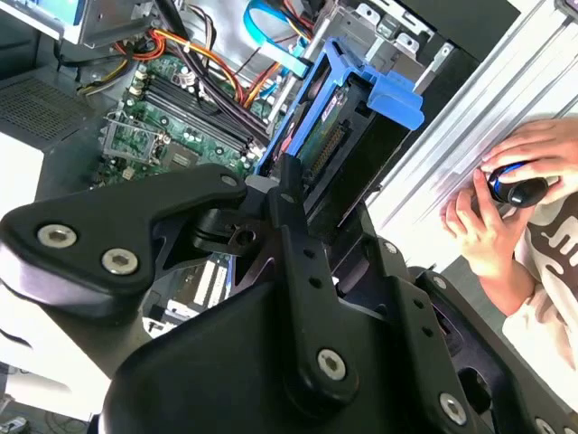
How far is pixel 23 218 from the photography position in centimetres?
6.6

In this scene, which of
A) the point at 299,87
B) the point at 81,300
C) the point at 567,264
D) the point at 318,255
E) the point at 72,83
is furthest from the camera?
the point at 567,264

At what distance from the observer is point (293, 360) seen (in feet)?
0.208

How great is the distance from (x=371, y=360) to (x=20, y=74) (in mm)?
460

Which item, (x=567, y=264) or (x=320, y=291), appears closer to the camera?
(x=320, y=291)

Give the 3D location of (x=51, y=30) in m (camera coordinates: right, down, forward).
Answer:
(-0.165, -0.128, 0.246)

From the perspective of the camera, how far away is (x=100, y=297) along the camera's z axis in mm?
63

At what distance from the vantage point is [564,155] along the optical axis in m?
0.397

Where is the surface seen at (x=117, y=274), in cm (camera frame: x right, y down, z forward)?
(-3.1, 1.1, 6.5)

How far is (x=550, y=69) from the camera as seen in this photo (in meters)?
0.404

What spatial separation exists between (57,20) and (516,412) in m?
0.326

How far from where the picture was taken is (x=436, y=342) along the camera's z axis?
83 millimetres

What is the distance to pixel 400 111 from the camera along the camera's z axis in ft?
0.384

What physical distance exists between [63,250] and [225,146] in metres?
0.398

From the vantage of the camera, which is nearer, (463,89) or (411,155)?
(463,89)

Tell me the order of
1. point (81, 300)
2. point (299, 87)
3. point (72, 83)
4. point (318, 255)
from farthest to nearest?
1. point (72, 83)
2. point (299, 87)
3. point (318, 255)
4. point (81, 300)

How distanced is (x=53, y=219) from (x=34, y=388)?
2.945 meters

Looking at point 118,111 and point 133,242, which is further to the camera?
point 118,111

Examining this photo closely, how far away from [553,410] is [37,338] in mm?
113

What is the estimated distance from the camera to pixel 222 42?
1.317 ft

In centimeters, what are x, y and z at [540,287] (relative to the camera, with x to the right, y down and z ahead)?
(43.1, 12.3, 60.4)

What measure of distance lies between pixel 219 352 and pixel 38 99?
0.406 meters

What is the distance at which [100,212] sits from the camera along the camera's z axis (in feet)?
0.248
